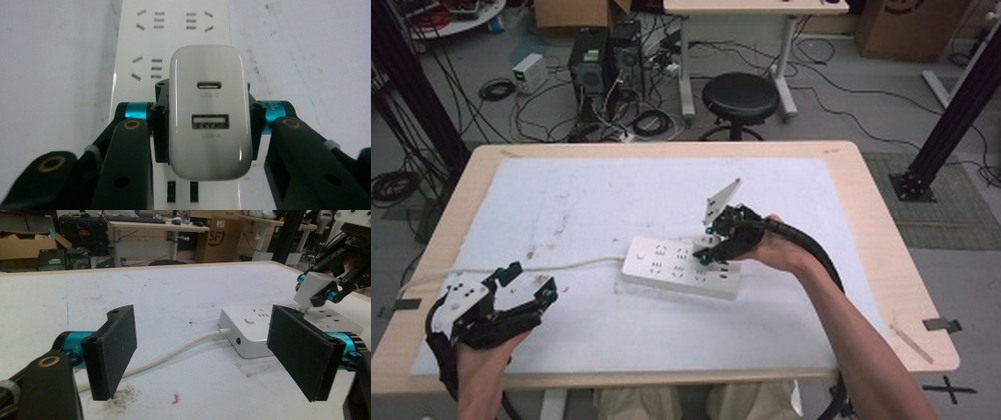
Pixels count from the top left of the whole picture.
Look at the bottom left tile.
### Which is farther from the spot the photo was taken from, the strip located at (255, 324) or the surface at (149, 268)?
The surface at (149, 268) is farther.

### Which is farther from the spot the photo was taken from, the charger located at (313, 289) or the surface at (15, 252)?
The surface at (15, 252) is farther.

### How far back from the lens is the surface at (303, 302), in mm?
The camera is 307 millimeters from the surface at (303, 302).

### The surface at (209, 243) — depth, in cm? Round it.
Close to 258 centimeters.

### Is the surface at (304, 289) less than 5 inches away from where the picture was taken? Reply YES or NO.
NO

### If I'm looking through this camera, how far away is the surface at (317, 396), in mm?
About 72 millimeters from the camera.

